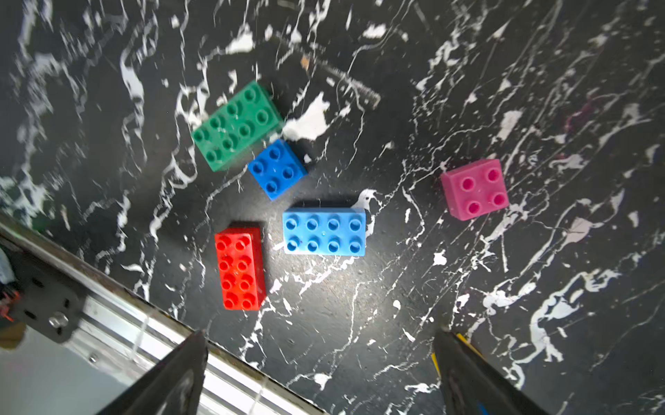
how far should the hand go to the side and up or down to be in front of the pink brick located at (474, 186)
Report lengths in millimetres. Return JSON. Use signs: + is right and down.
Answer:
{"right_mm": 101, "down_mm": -32}
Which side of the fingers is the blue block located at (322, 231) on, and how far over? Report lengths in millimetres. Return JSON. Use signs: + is right.
Answer:
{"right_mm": -2}
How deep is the blue block located at (322, 231) relative to the fingertips, in the gripper's pointing direction? Report lengths in millimetres. Return JSON.
Answer:
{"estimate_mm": 91}
Robot self-check: advance 40 mm in gripper direction; still short of the pink brick located at (474, 186)? Return JSON.
Answer:
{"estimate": true}
